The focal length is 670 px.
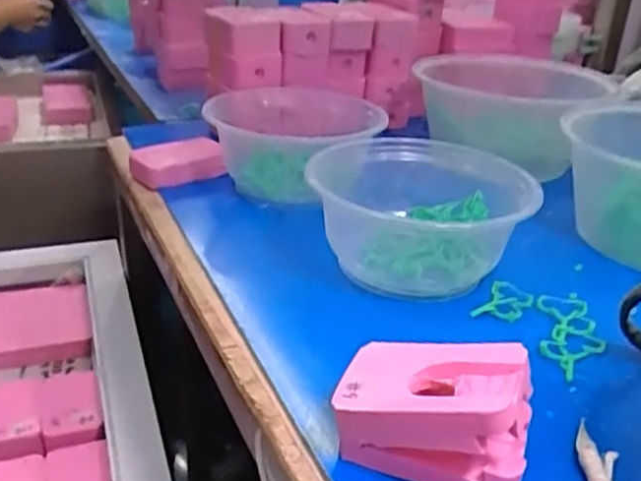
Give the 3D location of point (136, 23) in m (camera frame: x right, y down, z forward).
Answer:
(-0.238, -0.282, 0.861)

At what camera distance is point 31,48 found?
4.487ft

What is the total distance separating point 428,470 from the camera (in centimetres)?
26.2

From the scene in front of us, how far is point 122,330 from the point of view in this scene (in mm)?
602

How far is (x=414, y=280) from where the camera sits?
387 millimetres

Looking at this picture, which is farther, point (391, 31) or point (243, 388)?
point (391, 31)

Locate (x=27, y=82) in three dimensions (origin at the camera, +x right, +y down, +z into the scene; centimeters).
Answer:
(-49.1, -26.5, 110.8)

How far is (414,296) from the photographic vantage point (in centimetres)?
38.7

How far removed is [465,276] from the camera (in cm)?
38.6

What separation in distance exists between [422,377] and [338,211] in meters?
0.129

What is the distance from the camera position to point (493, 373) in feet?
0.858

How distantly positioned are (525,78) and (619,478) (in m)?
0.465

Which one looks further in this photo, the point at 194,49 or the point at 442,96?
the point at 194,49

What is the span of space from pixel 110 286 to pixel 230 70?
0.249 metres

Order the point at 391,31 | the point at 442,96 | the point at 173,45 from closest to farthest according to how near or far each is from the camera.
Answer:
the point at 442,96 → the point at 391,31 → the point at 173,45

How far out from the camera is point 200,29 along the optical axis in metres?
0.608

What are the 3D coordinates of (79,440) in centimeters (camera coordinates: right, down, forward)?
(-18.6, 15.4, 51.2)

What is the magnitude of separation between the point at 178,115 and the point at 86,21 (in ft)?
1.788

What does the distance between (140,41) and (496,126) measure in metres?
0.529

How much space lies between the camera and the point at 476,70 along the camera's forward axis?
2.131 feet

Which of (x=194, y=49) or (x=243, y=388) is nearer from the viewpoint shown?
(x=243, y=388)

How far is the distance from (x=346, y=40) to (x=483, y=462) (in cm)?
42.5

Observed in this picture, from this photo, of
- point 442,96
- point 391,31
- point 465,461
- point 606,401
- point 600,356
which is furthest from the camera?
point 391,31
